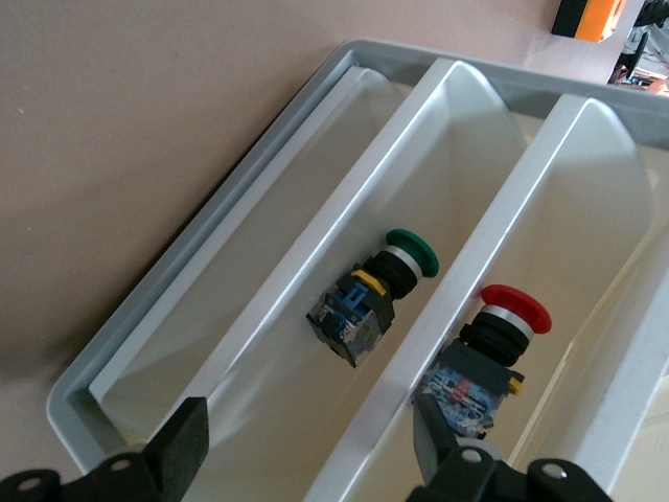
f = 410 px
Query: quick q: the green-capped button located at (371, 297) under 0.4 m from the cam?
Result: Yes.
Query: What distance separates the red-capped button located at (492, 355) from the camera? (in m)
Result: 0.188 m.
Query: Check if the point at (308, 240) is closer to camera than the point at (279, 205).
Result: Yes.
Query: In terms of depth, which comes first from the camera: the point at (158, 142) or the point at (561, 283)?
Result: The point at (158, 142).
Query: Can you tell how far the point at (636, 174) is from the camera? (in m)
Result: 0.195 m.
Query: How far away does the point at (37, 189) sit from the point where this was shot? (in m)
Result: 0.171 m.
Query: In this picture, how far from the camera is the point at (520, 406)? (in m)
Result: 0.255 m.
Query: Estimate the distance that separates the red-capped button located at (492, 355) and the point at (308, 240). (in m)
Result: 0.101 m.
